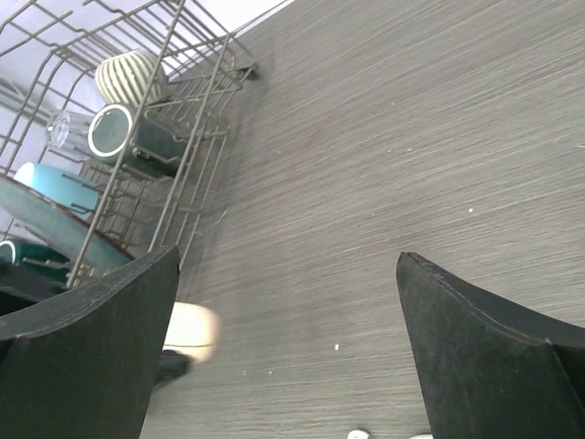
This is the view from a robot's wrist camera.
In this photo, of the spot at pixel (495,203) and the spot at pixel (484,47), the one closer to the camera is the spot at pixel (495,203).
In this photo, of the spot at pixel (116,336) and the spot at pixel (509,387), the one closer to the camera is the spot at pixel (509,387).
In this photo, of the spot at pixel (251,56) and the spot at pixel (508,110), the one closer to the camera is the spot at pixel (508,110).
